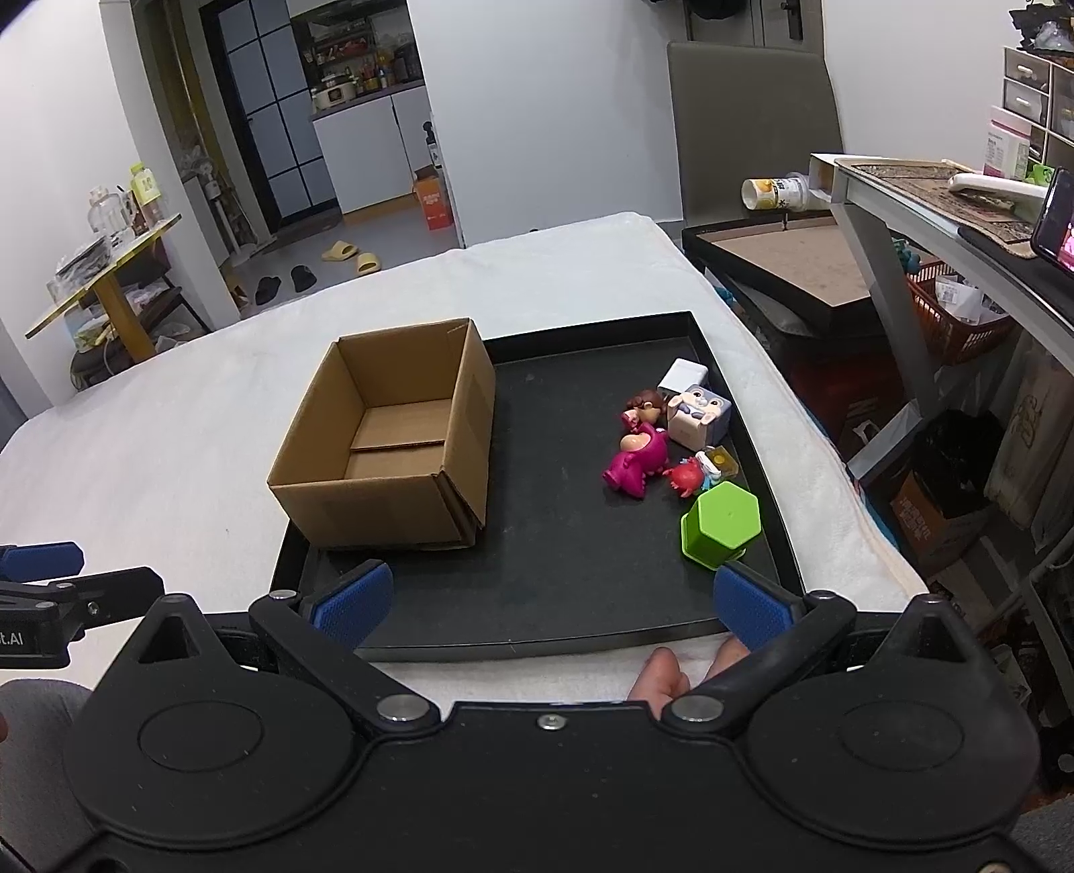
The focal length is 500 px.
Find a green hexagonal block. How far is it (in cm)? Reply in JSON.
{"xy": [720, 526], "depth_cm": 31.6}
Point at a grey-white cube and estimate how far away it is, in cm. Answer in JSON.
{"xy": [700, 417], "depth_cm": 39.6}
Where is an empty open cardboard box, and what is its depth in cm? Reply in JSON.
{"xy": [397, 437], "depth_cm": 45.4}
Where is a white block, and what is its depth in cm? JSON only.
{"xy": [682, 371], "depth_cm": 45.4}
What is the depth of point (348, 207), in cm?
264.9
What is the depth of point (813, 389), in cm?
64.9
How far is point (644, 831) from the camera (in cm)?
3.8
